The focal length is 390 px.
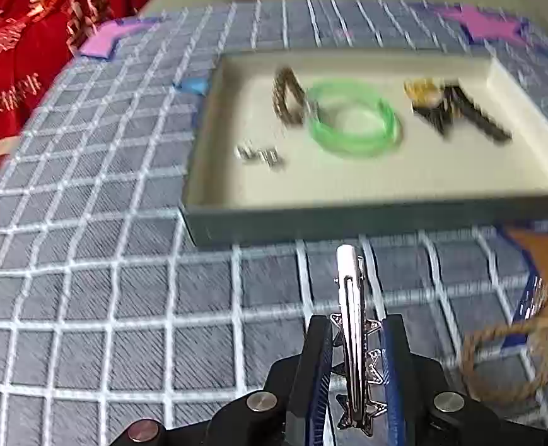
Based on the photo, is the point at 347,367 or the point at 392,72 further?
the point at 392,72

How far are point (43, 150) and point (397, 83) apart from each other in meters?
0.356

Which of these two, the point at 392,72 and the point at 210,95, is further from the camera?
the point at 392,72

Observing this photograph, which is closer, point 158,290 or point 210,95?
point 158,290

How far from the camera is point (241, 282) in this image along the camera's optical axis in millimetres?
223

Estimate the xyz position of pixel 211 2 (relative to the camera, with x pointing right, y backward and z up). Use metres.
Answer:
(-0.163, -0.772, 0.489)

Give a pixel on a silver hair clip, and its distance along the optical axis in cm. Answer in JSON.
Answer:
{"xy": [353, 300], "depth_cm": 12.6}

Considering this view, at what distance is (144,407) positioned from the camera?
18.0 cm

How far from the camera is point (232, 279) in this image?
0.225 metres

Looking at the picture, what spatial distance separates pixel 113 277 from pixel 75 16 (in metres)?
0.933

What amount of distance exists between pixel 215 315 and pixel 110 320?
6.6cm

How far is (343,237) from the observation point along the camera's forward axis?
234 millimetres

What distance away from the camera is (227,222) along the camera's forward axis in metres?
0.222

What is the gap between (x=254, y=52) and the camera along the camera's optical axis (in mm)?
353

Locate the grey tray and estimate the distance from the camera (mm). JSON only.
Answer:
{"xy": [384, 215], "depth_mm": 220}

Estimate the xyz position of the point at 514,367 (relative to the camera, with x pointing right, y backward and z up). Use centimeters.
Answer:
(12.7, -17.1, -8.0)

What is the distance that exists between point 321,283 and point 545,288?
0.143 metres

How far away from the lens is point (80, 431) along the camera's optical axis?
0.559ft

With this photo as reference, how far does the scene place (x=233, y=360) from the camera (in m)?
0.194
